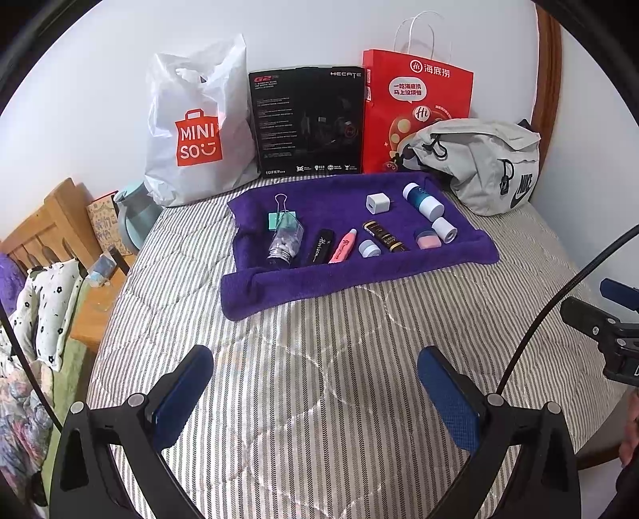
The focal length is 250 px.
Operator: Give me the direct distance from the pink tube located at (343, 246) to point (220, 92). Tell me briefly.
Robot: Estimated: 34.0 cm.
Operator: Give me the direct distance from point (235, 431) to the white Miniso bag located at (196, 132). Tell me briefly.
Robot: Estimated: 43.5 cm.
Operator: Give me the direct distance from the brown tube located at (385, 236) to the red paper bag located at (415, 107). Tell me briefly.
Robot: Estimated: 27.6 cm.
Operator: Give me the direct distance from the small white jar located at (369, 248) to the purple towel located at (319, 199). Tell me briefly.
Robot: Estimated: 15.7 cm.
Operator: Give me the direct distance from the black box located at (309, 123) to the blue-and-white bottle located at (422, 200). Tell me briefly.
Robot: Estimated: 25.2 cm.
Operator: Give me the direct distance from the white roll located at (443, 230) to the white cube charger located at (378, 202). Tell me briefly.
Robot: Estimated: 11.2 cm.
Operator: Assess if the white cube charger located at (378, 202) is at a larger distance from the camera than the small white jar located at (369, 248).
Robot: yes
